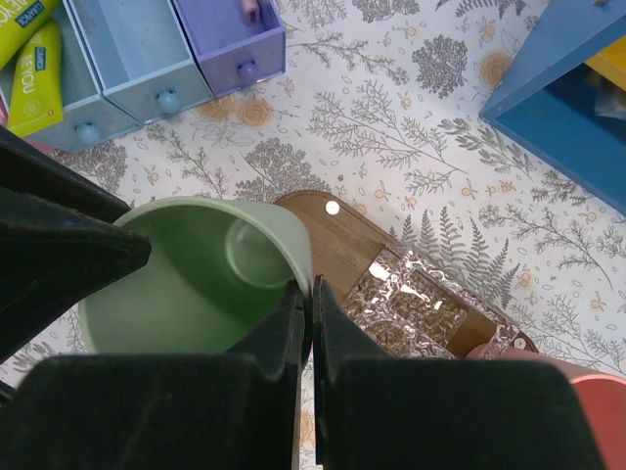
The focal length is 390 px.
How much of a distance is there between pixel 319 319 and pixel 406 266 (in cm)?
18.0

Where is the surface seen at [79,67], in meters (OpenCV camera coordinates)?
(-0.222, -0.163, 0.361)

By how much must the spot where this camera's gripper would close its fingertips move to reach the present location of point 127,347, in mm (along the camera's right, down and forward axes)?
(-72, 24, 2)

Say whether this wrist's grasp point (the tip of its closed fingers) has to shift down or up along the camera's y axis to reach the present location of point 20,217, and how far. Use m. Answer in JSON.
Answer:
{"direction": "up", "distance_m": 0.024}

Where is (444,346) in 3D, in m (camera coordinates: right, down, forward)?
(0.120, 0.098, 0.351)

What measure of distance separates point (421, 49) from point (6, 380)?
51.7 centimetres

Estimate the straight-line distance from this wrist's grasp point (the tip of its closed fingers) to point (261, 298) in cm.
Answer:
7.8

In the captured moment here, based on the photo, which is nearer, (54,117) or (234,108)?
(54,117)

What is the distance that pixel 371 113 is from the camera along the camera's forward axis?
381mm

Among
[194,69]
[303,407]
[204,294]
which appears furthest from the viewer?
[194,69]

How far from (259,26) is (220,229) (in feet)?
0.855

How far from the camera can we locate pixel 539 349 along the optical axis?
387mm

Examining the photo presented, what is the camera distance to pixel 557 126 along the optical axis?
37.8cm

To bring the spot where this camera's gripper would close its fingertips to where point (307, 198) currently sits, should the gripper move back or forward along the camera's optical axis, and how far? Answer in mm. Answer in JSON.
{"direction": "forward", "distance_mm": 201}

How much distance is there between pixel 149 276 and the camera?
0.549 feet

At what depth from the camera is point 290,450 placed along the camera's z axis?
0.223 ft

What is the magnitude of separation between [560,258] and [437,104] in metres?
0.201

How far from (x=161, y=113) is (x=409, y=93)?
0.796ft

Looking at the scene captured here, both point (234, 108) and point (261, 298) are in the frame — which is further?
point (234, 108)

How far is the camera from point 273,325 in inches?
3.82

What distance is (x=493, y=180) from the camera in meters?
0.386

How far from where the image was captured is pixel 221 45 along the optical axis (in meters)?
0.370

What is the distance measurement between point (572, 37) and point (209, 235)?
283mm

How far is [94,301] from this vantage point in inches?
5.59

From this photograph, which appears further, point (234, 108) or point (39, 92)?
point (234, 108)

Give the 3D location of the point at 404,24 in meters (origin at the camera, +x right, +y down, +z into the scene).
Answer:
(0.092, -0.216, 0.384)

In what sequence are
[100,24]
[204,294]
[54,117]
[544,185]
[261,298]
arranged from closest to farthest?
[204,294] → [261,298] → [54,117] → [100,24] → [544,185]
